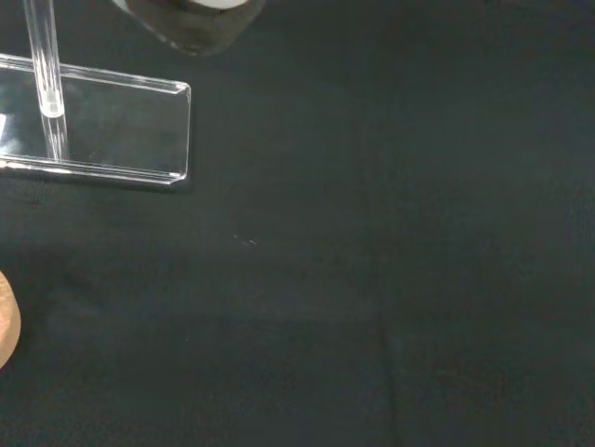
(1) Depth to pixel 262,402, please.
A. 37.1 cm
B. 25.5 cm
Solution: A.
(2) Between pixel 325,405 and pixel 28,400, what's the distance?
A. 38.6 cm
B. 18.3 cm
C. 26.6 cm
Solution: B.
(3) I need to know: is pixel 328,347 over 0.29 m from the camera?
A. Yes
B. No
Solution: A.
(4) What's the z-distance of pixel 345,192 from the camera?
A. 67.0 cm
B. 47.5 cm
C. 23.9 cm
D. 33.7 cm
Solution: B.
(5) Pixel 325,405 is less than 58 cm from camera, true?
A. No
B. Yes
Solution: B.
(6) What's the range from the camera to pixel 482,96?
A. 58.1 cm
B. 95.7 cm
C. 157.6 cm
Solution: A.
